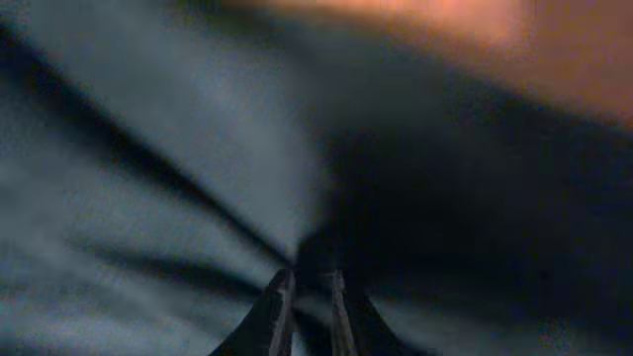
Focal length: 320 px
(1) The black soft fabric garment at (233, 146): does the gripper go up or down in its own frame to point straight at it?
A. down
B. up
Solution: B
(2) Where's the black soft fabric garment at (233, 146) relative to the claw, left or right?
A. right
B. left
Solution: B
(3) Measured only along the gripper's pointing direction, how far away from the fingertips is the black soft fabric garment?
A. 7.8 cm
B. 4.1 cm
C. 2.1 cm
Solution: C
